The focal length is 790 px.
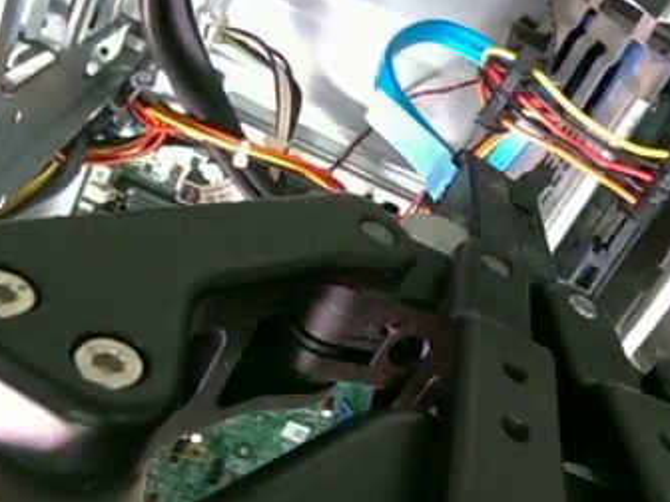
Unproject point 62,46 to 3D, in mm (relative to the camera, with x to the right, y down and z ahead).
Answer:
(-79, -60, 242)

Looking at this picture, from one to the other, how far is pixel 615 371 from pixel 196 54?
0.583 ft

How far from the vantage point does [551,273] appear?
0.136m

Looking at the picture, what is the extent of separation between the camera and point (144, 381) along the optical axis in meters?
0.073

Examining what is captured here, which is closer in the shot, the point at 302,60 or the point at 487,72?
the point at 487,72

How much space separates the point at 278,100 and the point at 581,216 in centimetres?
12.9

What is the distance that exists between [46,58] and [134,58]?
103 millimetres

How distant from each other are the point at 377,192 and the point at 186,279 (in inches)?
11.82

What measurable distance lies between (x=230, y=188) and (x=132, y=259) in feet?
0.890

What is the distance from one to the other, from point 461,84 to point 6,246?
0.293 m

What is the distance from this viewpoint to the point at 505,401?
8.4cm

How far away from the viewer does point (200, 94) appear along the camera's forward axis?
259mm

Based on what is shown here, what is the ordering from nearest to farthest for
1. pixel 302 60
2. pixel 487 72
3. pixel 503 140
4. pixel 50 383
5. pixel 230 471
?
pixel 50 383 < pixel 487 72 < pixel 503 140 < pixel 302 60 < pixel 230 471

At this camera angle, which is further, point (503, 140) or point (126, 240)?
point (503, 140)

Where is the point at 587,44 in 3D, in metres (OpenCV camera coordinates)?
(0.090, -0.074, 0.273)

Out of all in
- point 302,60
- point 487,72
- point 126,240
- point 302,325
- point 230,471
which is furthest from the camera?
point 230,471

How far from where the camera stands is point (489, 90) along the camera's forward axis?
0.210 meters

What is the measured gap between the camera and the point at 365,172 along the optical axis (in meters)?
0.380

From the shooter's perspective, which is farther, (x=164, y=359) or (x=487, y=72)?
(x=487, y=72)

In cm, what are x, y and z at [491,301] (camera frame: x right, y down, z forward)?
(2.3, 0.7, 11.2)

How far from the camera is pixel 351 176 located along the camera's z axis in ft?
1.246

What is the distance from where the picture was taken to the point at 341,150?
0.376 m

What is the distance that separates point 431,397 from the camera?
0.306 ft
